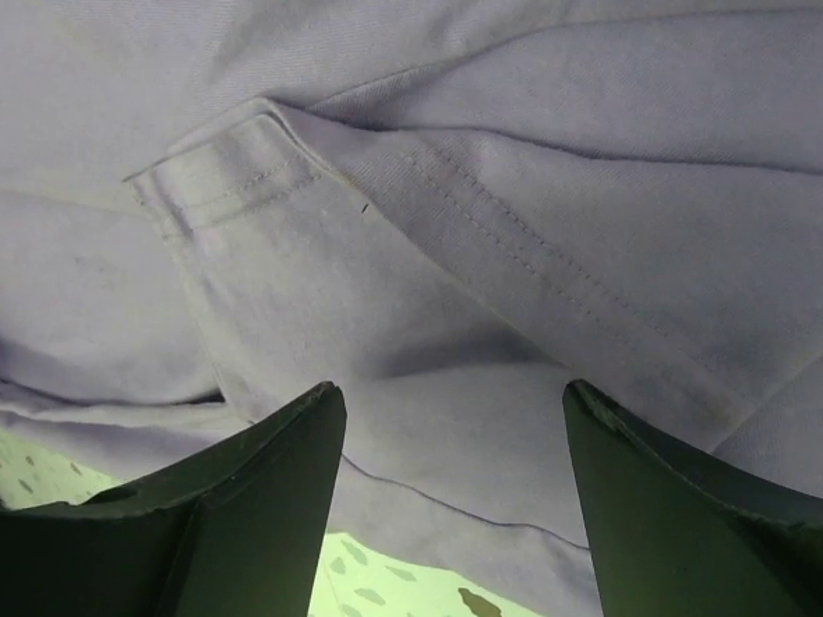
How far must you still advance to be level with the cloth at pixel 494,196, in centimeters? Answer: Approximately 3 centimeters.
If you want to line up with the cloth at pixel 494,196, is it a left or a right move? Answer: Right, that's it.
